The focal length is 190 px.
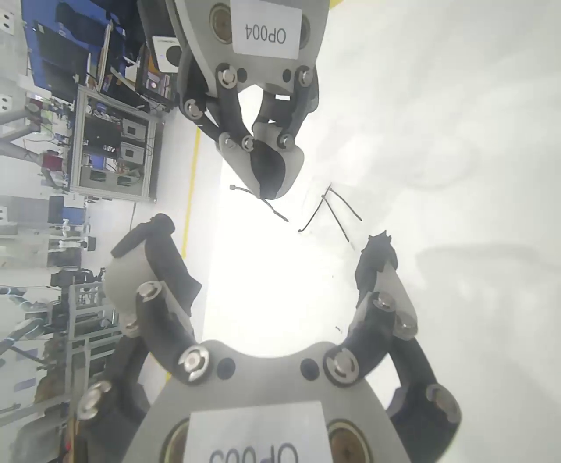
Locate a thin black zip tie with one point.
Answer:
(232, 187)

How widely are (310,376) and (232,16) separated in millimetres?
141

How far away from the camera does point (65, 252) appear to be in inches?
165.54

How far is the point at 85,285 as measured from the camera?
3479mm

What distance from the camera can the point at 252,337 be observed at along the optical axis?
1.383 feet

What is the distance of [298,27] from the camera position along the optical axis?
9.6 cm

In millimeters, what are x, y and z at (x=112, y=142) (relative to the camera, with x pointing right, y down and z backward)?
(-2133, -1189, -2650)

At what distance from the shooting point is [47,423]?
2.625 meters

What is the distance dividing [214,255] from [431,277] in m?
0.469

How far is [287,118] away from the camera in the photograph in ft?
0.406

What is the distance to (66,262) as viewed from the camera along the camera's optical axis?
4.210 meters

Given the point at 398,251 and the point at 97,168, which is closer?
the point at 398,251

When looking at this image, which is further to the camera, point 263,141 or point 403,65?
point 403,65

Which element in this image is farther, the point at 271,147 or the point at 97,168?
the point at 97,168

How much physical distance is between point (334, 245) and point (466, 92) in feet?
0.752

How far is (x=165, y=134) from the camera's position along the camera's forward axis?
2.791 meters

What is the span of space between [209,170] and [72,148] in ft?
6.494

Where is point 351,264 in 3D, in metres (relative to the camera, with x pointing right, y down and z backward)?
(0.121, 0.050, -0.288)
